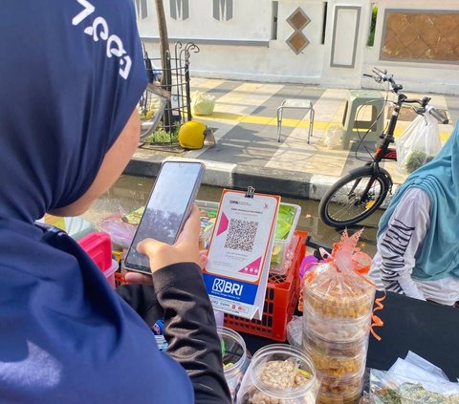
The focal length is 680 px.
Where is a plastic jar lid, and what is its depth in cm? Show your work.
Position in the image: (283, 356)
Edge pixels: (251, 359), (315, 381)
Span in pixels = √((315 - 251)² + (381 - 359)²) = 68 px
True span ≈ 9.7 cm
Depth = focal length × true span / span in pixels = 680 × 9.7 / 68 = 97.0 cm
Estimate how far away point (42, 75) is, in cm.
68.9
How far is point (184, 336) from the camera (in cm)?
83.2
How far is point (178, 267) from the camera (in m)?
0.877
